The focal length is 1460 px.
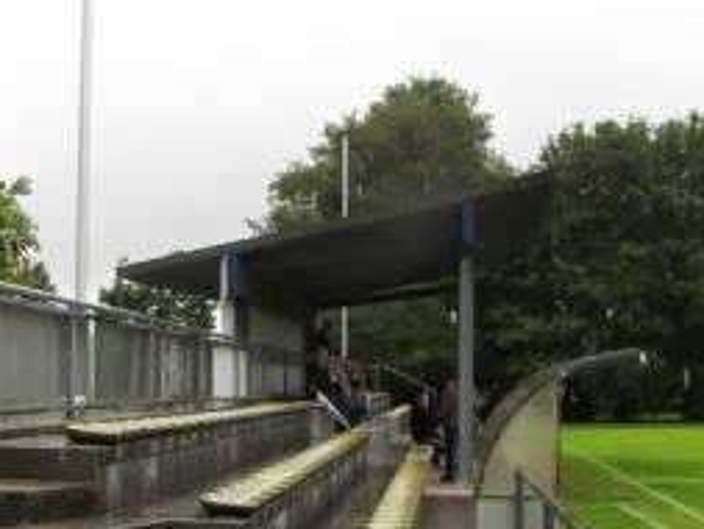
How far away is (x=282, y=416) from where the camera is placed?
17280mm

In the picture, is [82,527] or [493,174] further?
[493,174]

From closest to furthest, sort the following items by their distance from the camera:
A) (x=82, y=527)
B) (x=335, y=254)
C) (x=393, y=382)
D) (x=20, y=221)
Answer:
(x=82, y=527), (x=335, y=254), (x=20, y=221), (x=393, y=382)

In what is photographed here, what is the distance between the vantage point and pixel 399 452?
28011 millimetres

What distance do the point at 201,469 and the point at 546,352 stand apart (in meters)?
58.9

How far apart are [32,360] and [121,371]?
105 inches

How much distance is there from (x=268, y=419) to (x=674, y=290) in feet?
181

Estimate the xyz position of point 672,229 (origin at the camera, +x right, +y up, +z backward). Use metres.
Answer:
(15.03, 1.60, -70.36)

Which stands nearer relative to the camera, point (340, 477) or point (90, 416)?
point (90, 416)

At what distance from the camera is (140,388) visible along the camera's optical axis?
12.9m

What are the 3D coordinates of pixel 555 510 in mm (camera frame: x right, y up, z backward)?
(1066, -1298, -7737)

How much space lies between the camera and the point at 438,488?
22278mm

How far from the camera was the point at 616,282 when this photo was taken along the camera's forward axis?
2701 inches

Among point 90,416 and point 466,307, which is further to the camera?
point 466,307

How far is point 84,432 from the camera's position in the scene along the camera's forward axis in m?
8.22

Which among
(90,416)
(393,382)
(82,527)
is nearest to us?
(82,527)

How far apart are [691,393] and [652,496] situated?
48382 millimetres

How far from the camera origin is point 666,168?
232 ft

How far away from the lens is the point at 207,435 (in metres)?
11.0

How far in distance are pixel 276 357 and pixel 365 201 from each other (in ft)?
177

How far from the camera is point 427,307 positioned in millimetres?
72408

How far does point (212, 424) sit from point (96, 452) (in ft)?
12.0

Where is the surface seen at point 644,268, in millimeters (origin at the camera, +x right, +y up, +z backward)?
(13516, -232, -69106)
